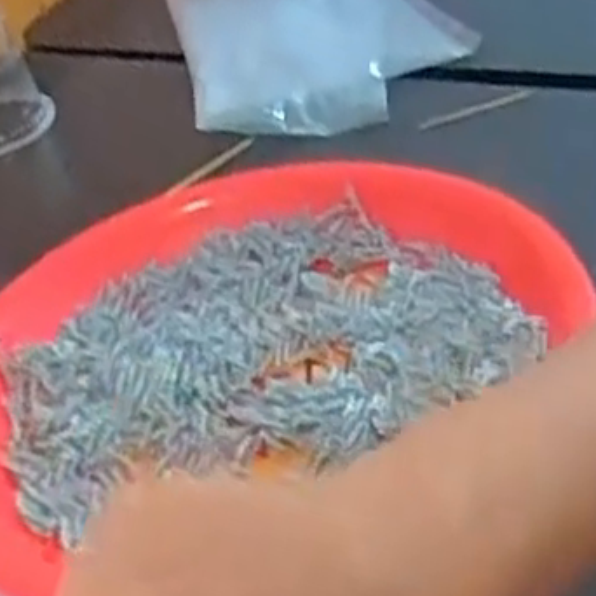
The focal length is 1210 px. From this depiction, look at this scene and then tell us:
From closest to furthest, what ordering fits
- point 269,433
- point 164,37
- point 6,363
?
point 269,433 → point 6,363 → point 164,37

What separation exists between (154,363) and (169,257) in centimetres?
7.1

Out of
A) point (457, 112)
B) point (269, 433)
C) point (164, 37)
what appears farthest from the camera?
point (164, 37)

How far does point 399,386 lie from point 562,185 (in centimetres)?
22.2

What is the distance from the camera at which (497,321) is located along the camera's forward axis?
0.443m

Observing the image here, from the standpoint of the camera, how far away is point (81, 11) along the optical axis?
0.738m

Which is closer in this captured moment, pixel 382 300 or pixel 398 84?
pixel 382 300

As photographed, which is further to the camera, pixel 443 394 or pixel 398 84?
pixel 398 84

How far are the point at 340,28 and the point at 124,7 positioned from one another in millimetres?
138

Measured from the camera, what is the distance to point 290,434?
41.6 cm

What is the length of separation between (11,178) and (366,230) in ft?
0.927

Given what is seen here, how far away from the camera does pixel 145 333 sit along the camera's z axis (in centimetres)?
47.5

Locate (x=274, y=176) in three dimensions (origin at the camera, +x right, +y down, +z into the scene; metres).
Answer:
(-0.010, -0.052, 0.524)

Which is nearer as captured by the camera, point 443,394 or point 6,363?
point 443,394

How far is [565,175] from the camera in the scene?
1.960ft

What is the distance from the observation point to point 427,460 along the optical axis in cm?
26.8

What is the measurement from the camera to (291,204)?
0.521 metres

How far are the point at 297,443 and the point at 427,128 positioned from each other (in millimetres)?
236

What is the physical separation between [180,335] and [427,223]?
4.26 inches

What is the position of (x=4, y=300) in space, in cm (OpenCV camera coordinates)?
(-11.3, 0.0, 48.8)

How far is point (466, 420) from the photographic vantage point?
0.280 metres

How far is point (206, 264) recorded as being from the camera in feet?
1.667

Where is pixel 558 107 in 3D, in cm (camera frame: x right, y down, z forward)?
(12.7, -9.3, 57.8)
